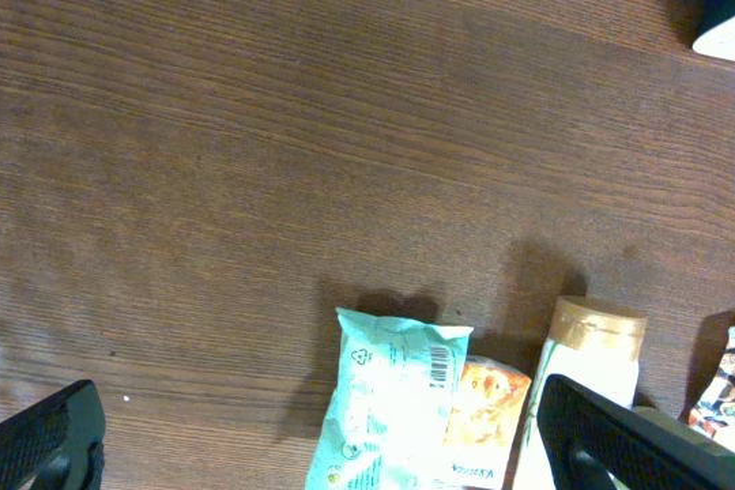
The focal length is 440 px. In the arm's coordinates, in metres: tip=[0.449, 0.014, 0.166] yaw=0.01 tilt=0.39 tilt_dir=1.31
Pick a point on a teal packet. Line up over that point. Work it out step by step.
Teal packet: pixel (402, 354)
Spot straight below the gripper: (290, 278)
Offset right in the image ≈ 0.061 m
Offset up in the image ≈ -0.039 m
Image right, in the arm's axes = (cos(yaw), sin(yaw)) = (cos(0.01), sin(0.01)) = (1.000, 0.010)
Image up, in the arm's axes = (-sin(yaw), cos(yaw)) = (-0.010, 1.000)
Move = offset right * image right + offset up * image up = 0.061 * (1.000, 0.010) + (-0.039) * (-0.010, 1.000) = (0.061, -0.038) m
Goal = tip + move = (0.449, 0.014) + (0.061, -0.038) = (0.510, -0.024) m
Distance to move = sqrt(0.061^2 + (-0.038)^2) = 0.072 m
Lined up before moving (within 0.02 m)? 0.072 >= 0.02, so no
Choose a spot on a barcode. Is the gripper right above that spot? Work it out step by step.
Barcode: pixel (438, 373)
Spot straight below the gripper: (290, 278)
Offset right in the image ≈ 0.083 m
Offset up in the image ≈ -0.050 m
Image right, in the arm's axes = (cos(yaw), sin(yaw)) = (cos(0.01), sin(0.01)) = (1.000, 0.010)
Image up, in the arm's axes = (-sin(yaw), cos(yaw)) = (-0.010, 1.000)
Move = offset right * image right + offset up * image up = 0.083 * (1.000, 0.010) + (-0.050) * (-0.010, 1.000) = (0.084, -0.049) m
Goal = tip + move = (0.449, 0.014) + (0.084, -0.049) = (0.533, -0.035) m
Distance to move = sqrt(0.084^2 + (-0.049)^2) = 0.097 m
Lined up (within 0.02 m)? 0.097 >= 0.02, so no
